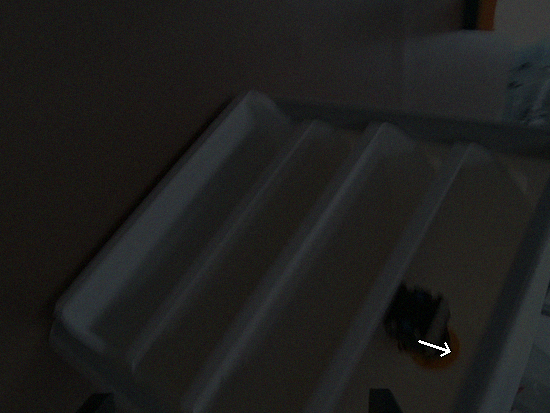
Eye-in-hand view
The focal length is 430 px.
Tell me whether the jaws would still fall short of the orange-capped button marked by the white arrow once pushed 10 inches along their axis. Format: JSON {"estimate": false}
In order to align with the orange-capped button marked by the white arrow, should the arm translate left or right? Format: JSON {"estimate": "right"}
